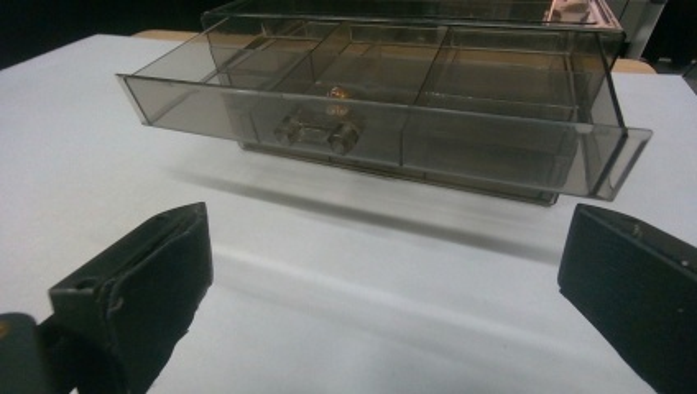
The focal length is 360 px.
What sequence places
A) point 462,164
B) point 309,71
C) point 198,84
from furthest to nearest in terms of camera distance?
point 309,71 → point 198,84 → point 462,164

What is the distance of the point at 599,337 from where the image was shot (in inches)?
6.36

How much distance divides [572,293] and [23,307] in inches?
10.20

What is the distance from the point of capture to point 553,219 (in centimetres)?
21.6

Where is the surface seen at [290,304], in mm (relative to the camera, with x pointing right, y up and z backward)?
(-30, -56, -185)

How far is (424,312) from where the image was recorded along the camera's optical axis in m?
0.176

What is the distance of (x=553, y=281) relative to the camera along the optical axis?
0.605ft

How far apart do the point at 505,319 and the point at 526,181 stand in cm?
7.4

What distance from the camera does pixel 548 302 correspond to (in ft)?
0.577

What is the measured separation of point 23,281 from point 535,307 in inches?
11.18

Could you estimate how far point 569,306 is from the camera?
0.174 meters

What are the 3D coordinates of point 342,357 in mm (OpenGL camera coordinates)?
(-2, -74, -163)

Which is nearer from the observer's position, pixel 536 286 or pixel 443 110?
pixel 443 110

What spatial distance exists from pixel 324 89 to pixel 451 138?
0.109 metres

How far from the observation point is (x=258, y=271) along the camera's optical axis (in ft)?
0.662

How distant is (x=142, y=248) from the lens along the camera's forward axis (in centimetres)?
6.5

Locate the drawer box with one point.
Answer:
(387, 99)

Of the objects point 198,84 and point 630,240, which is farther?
point 198,84
